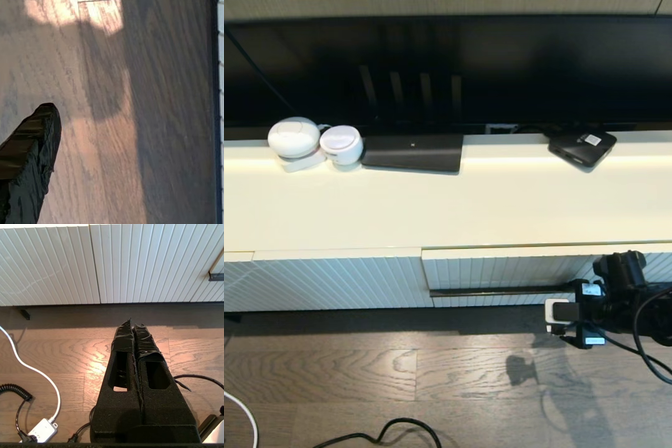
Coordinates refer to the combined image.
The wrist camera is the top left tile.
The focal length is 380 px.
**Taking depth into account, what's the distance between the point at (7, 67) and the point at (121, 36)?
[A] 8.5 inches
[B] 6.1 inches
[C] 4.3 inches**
[C] 4.3 inches

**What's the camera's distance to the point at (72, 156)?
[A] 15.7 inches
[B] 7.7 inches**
[A] 15.7 inches

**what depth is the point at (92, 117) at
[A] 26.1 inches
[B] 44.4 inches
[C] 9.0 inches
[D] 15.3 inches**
[D] 15.3 inches

